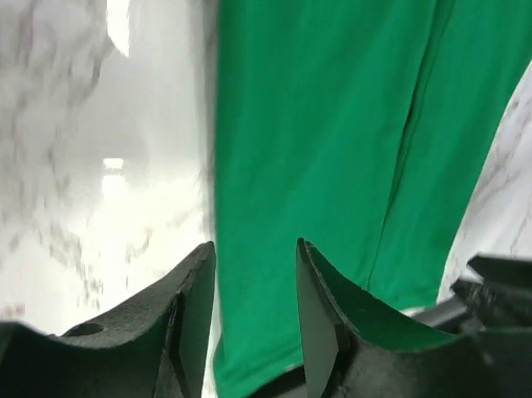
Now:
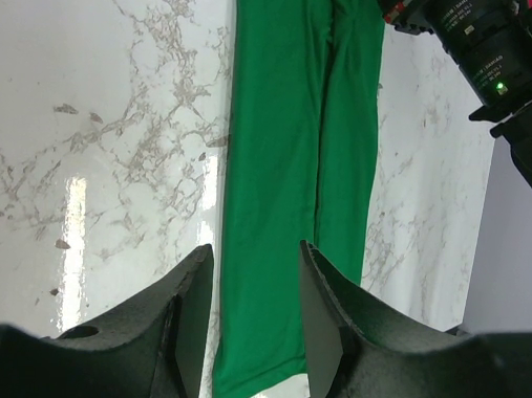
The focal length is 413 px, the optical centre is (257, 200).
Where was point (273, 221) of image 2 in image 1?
[302, 115]
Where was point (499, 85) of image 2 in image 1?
out of view
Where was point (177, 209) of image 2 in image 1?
[47, 79]
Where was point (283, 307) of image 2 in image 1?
hidden
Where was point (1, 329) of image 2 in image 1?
on the gripper
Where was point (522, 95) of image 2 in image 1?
out of view
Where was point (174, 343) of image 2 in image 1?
on the gripper
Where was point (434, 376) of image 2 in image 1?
on the gripper
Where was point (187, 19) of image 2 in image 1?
out of view
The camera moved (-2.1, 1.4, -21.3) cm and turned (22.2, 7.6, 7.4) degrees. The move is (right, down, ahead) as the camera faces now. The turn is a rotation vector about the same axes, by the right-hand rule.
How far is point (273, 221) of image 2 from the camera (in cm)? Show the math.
Same point in image 1: (302, 115)
Lens distortion: small
Without the rotation = (302, 115) rotated by (-22.2, -7.6, -7.4) degrees = (246, 275)
Parallax in y = 275 - 221 = 54 px
Pixels from centre = 275 - 200 = 75 px
Depth = (focal length * move down - pixels from centre * move ahead) / parallax = (413 * 1.4 - 75 * (-21.3)) / 54 = (578.2 - (-1597.5)) / 54 = 2175.7 / 54 = 40.3 cm
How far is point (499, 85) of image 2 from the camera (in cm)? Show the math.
Same point in image 1: out of view, so can't triangulate
Depth by eye ≈ 32.8 cm
